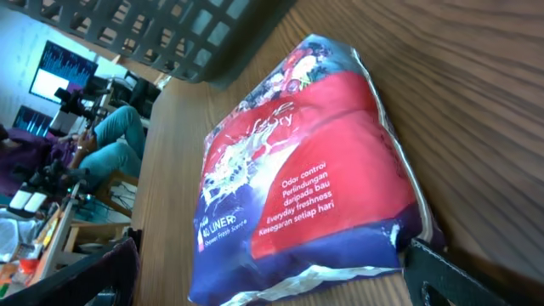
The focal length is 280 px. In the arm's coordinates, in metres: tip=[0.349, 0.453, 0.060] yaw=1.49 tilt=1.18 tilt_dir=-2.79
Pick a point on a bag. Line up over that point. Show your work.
Bag: pixel (312, 212)
Where the gripper would land: (296, 259)
Error right in the image ≈ 0.013 m
Error up in the image ≈ 0.014 m
Image right, in the arm's axes = (cos(yaw), sin(yaw)) = (cos(1.49), sin(1.49)) = (0.081, 0.997)
Image up, in the arm's axes = (-sin(yaw), cos(yaw)) = (-0.997, 0.081)
Move = error right × image right + error up × image up = 0.013 × (0.081, 0.997) + 0.014 × (-0.997, 0.081) = (-0.013, 0.014) m
Goal = tip + move = (0.349, 0.453) + (-0.013, 0.014) = (0.336, 0.467) m
Distance to move = √((-0.013)² + 0.014²) = 0.019 m
Lined up to begin with (within 0.02 m)? 0.019 < 0.02, so yes
